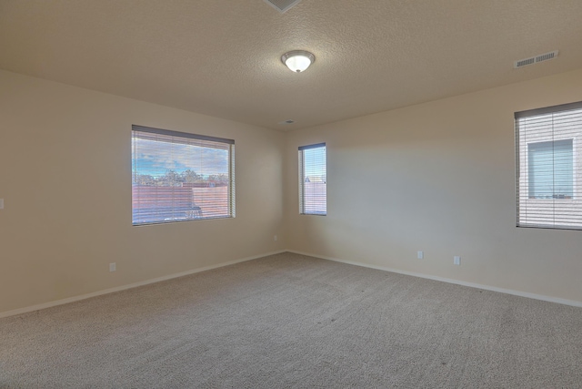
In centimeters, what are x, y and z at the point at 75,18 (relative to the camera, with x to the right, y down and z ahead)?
(-166, -135, 212)

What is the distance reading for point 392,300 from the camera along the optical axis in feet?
11.0

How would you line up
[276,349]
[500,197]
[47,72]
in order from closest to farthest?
[276,349]
[47,72]
[500,197]

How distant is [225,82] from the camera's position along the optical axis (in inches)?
132

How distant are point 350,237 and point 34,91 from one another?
16.1 ft

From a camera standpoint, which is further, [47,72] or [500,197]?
[500,197]

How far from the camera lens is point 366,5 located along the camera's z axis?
6.57 feet

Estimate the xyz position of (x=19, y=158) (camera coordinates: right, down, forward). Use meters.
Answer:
(-3.04, -0.40, 3.09)

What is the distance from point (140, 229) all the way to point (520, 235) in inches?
201

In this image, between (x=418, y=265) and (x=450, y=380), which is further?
(x=418, y=265)

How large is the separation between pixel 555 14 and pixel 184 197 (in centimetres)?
475

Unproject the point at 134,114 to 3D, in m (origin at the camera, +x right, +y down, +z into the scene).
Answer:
(-2.25, -1.15, 3.94)

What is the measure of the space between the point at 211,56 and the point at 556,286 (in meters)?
4.64

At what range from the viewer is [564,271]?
320 cm

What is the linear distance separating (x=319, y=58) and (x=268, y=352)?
2.76m

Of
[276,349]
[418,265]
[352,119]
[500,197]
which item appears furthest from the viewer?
[352,119]

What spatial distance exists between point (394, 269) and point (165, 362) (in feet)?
11.8

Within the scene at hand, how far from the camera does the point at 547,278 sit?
329 centimetres

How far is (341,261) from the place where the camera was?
17.1 feet

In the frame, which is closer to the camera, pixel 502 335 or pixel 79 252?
pixel 502 335

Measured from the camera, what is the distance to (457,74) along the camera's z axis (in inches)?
125

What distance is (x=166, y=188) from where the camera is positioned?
4.34 m

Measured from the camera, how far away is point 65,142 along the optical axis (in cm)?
338
